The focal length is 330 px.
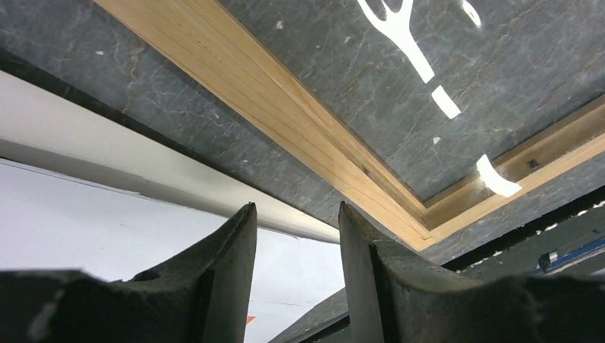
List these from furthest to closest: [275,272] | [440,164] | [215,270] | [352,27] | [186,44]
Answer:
[275,272], [440,164], [352,27], [186,44], [215,270]

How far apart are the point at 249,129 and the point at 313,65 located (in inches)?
1.53

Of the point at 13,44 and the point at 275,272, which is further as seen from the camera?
the point at 275,272

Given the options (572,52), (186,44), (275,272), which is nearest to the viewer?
(186,44)

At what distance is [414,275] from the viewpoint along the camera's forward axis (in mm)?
71

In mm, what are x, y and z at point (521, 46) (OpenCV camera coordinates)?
(92, -53, 137)

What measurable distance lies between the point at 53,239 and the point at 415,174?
0.18 m

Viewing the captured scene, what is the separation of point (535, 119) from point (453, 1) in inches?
3.39

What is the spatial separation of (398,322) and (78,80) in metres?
0.13

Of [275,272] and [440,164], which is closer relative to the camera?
[440,164]

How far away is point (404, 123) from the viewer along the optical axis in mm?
155

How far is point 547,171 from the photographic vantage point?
6.74 inches

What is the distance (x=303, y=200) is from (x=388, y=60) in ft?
0.28

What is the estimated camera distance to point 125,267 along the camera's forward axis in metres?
0.18

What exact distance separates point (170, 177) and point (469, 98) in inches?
5.56

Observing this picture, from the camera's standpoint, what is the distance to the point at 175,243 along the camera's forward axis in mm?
176

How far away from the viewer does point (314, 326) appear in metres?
0.29

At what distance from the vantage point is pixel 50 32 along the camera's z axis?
0.11m

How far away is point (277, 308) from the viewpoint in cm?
25.3

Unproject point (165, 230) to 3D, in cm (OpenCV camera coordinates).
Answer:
(-6.9, 3.0, 16.5)

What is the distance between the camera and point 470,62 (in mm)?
139

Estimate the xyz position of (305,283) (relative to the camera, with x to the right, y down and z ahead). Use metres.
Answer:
(0.002, 0.079, 0.233)

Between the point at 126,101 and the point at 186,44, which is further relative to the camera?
the point at 126,101
